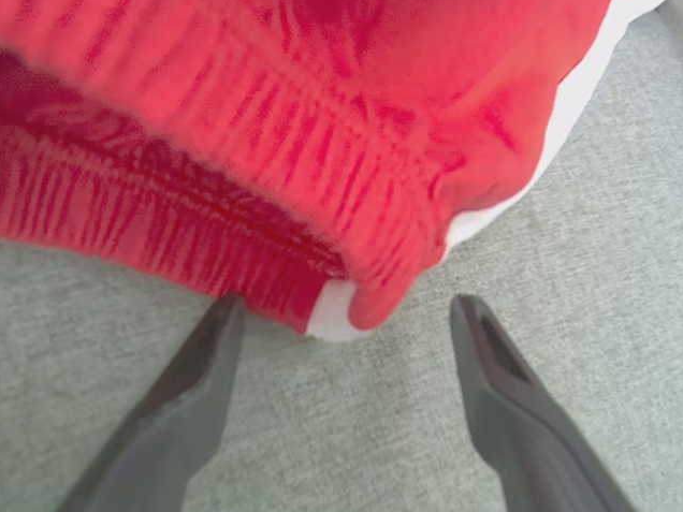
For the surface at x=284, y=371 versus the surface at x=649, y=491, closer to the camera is the surface at x=284, y=371.
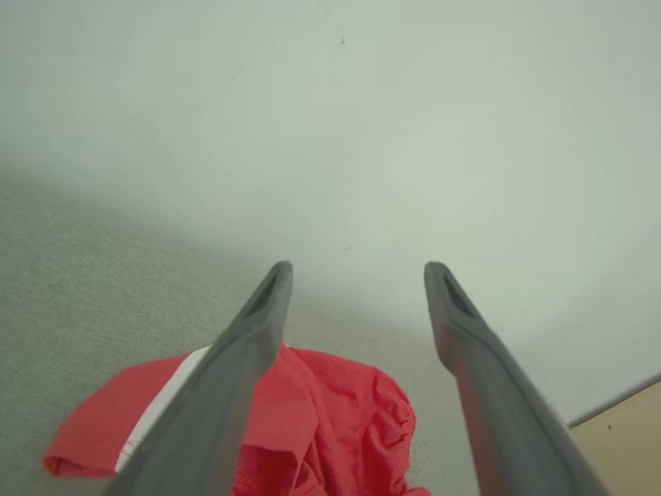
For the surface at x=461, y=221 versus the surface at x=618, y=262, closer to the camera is the surface at x=461, y=221.
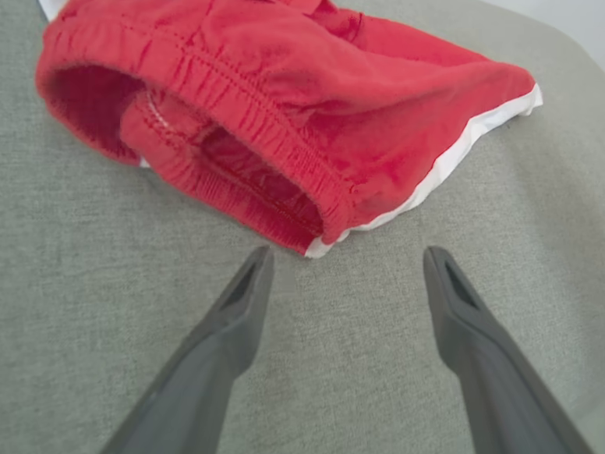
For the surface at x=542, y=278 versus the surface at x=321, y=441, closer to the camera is the surface at x=321, y=441.
